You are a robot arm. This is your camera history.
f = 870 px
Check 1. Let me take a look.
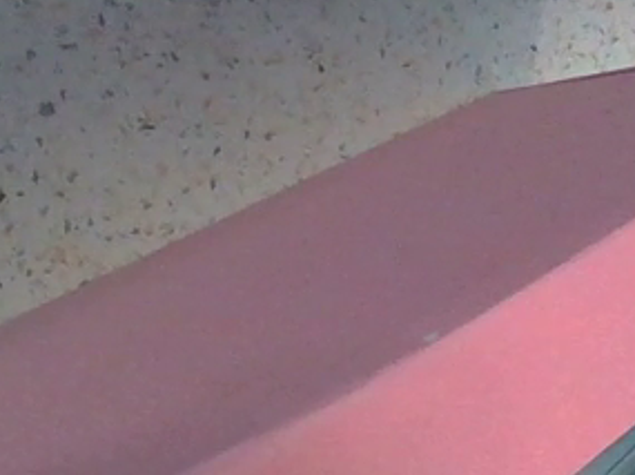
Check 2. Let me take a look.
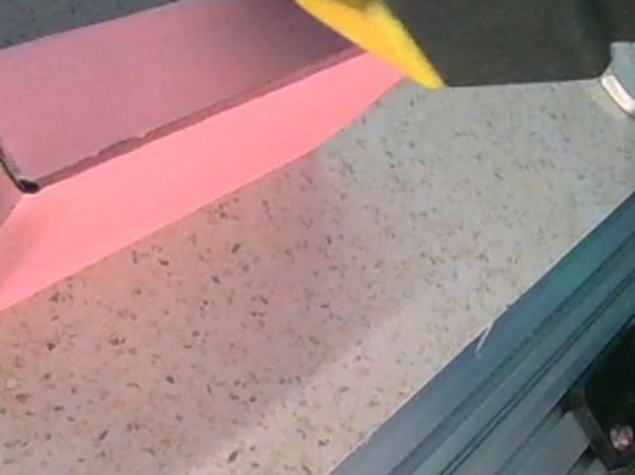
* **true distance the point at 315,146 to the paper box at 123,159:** 18.6 centimetres
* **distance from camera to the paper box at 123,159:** 19.9 centimetres
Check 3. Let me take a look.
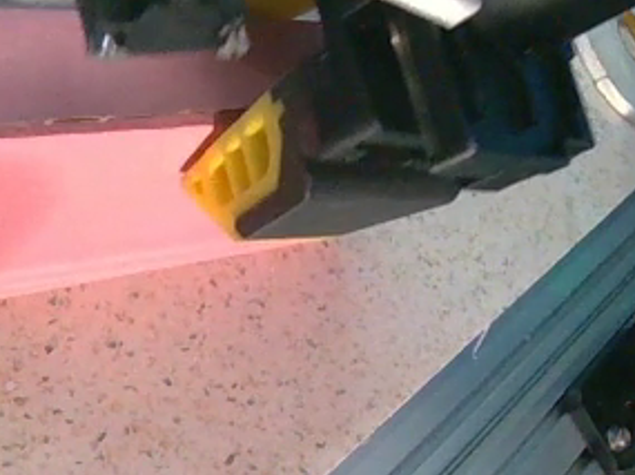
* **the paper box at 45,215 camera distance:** 23.6 centimetres
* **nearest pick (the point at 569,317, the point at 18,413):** the point at 18,413
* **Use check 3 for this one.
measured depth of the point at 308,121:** 17.5 centimetres
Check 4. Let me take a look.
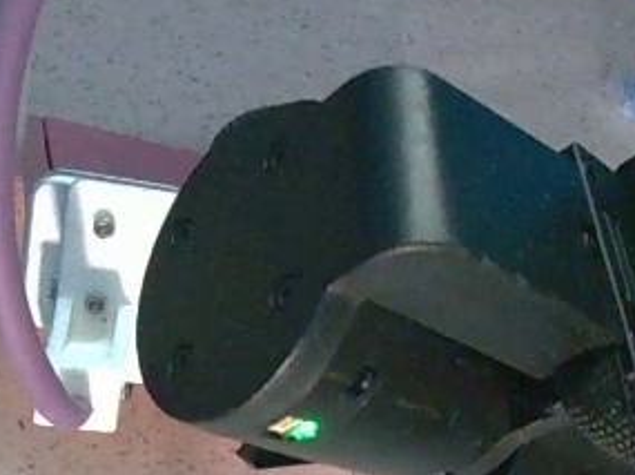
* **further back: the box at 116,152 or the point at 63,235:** the box at 116,152
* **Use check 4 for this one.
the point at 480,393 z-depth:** 14.8 centimetres
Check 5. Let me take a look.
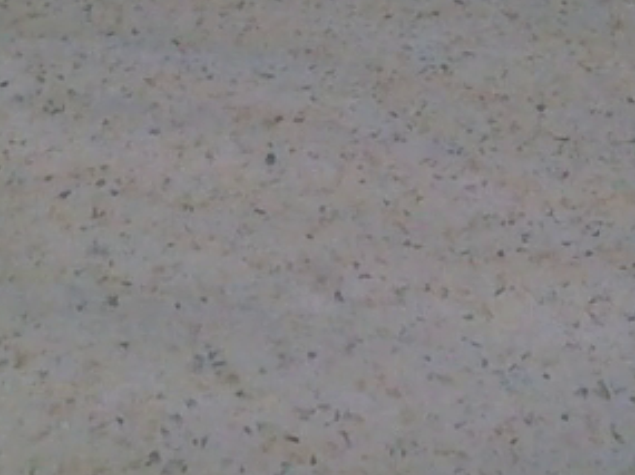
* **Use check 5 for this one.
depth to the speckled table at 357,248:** 25.0 centimetres
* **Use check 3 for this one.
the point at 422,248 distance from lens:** 42.5 centimetres
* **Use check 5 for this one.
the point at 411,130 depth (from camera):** 28.7 centimetres
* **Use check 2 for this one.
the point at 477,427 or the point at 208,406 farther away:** the point at 477,427
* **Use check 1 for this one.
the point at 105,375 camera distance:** 13.4 centimetres
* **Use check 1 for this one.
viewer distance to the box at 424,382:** 10.4 centimetres
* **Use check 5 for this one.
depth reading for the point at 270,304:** 23.5 centimetres
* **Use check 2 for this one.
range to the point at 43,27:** 34.5 centimetres
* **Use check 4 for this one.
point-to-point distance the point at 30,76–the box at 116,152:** 7.1 centimetres
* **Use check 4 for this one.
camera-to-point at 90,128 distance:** 41.2 centimetres
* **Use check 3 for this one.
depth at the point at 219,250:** 34.4 centimetres
